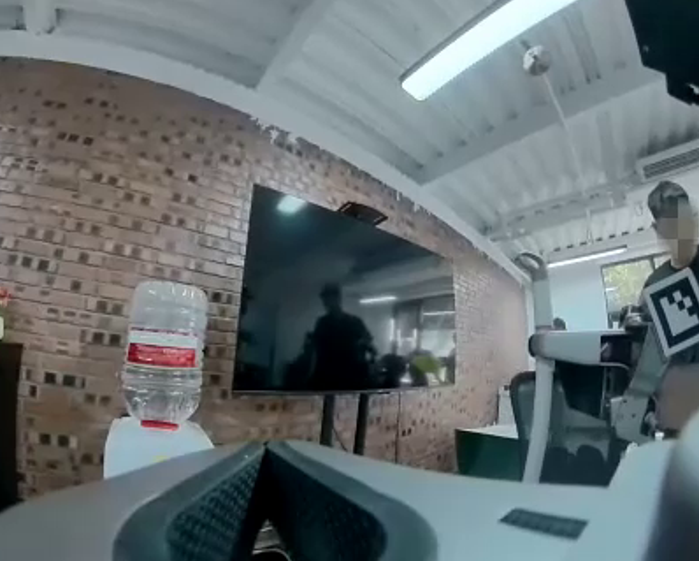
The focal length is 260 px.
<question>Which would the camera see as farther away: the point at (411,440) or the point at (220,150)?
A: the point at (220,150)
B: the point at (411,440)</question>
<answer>B</answer>
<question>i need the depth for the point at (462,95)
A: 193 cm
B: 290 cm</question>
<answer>A</answer>
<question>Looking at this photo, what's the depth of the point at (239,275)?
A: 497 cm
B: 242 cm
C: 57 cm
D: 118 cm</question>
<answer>D</answer>
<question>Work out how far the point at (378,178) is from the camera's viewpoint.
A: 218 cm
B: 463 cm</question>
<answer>A</answer>
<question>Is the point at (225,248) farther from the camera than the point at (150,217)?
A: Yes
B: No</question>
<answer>A</answer>
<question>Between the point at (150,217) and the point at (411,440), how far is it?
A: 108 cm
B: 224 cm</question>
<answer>B</answer>
